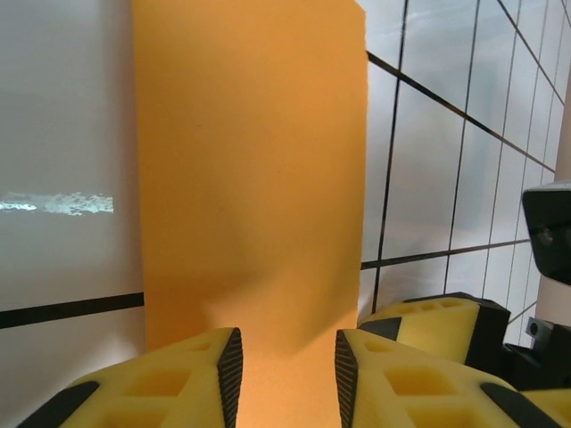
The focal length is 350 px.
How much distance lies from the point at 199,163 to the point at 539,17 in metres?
0.436

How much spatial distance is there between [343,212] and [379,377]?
0.326 ft

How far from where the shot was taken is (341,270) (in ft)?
0.534

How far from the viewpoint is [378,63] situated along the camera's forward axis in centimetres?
17.0

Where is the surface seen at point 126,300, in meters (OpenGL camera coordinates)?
(-0.043, -0.023, -0.097)

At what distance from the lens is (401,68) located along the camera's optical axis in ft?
0.606

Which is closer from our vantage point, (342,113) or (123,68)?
(123,68)

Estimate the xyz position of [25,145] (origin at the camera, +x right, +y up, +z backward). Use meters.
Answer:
(-0.057, 0.016, -0.077)

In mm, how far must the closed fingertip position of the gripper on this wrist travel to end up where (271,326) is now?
44

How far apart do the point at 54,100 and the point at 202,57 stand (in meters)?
0.043

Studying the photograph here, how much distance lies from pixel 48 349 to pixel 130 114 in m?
0.062

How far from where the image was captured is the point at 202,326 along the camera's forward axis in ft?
0.374

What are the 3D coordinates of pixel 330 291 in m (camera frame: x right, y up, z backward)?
(0.021, -0.034, -0.159)

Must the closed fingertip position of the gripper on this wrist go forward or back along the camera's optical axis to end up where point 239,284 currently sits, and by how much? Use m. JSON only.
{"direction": "forward", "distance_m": 0.029}

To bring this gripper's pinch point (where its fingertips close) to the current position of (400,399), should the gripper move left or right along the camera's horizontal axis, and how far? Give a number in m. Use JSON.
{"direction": "right", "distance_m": 0.018}

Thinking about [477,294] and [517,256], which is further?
[517,256]

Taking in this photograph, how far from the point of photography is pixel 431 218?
231 millimetres

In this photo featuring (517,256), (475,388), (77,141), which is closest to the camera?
(475,388)

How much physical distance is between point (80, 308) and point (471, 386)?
0.089 metres

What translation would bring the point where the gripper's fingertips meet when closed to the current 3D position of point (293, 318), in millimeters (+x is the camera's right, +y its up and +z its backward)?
(2, -8, -50)

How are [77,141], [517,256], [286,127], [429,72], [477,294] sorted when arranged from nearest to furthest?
[77,141]
[286,127]
[429,72]
[477,294]
[517,256]

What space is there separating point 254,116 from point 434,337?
0.459 ft

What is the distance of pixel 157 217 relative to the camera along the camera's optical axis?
10.0 centimetres

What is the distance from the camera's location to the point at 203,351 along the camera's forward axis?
7.7 cm

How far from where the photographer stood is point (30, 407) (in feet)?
0.274

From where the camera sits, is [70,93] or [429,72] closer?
[70,93]

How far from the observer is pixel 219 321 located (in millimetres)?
118
